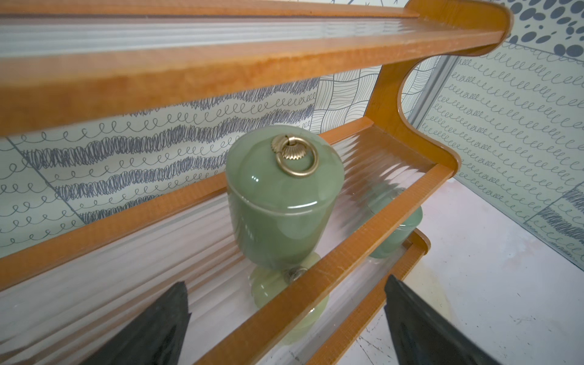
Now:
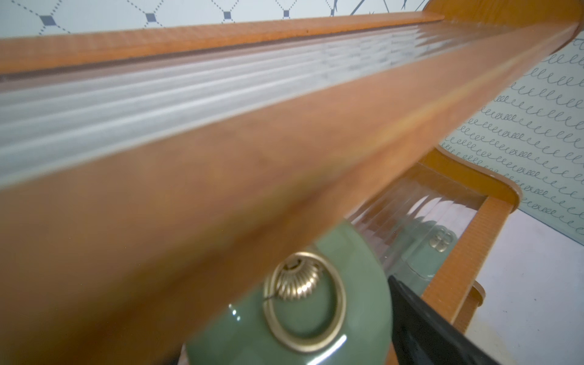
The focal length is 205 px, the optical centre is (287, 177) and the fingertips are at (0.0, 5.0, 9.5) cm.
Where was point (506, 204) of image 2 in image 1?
[449, 169]
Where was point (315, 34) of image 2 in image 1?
[316, 15]
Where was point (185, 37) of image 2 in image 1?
[234, 6]
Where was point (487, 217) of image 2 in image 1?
[432, 175]
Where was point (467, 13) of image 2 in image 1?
[435, 14]
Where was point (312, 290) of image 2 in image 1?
[301, 157]
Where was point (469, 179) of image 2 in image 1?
[427, 150]
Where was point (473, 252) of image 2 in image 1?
[415, 195]
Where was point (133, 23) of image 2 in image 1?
out of view
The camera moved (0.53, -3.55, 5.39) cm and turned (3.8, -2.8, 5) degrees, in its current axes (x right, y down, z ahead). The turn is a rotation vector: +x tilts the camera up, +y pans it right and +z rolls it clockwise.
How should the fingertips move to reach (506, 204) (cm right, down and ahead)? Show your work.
In image 1: (449, 169)
Lens distortion: small
Corrected for the turn = (449, 169) rotated by (-3.8, 2.8, -5) degrees = (465, 167)
Disparity in x = 465 − 506 = -41 px
Pixels from centre = 465 − 287 = 178 px
Depth = (focal length × move right − pixels from centre × move ahead) ÷ disparity = (205 × 0.53 − 178 × 5.39) ÷ (-41) = (108.65 − 959.42) ÷ (-41) = -850.77 ÷ (-41) = 20.8 cm
Right of the camera ≈ 22.3 cm
Down from the camera ≈ 2.6 cm
Offset = (right, down, depth) − fingertips = (22.3, 2.6, 20.8) − (0.0, 5.0, 9.5) = (22.3, -2.4, 11.3) cm
Would the fingertips close on that exact spot? no
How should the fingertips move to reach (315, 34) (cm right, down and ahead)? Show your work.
In image 1: (316, 15)
Lens distortion: small
Corrected for the turn = (316, 15) rotated by (-3.8, 2.8, -5) degrees = (312, 33)
Disparity in x = 312 − 315 = -3 px, too small to triangulate
Depth by eye ≈ 11.5 cm
Right of the camera ≈ 1.5 cm
Down from the camera ≈ -7.5 cm
Offset = (right, down, depth) − fingertips = (1.5, -7.5, 11.5) − (0.0, 5.0, 9.5) = (1.5, -12.5, 2.0) cm
Would the fingertips close on that exact spot? no
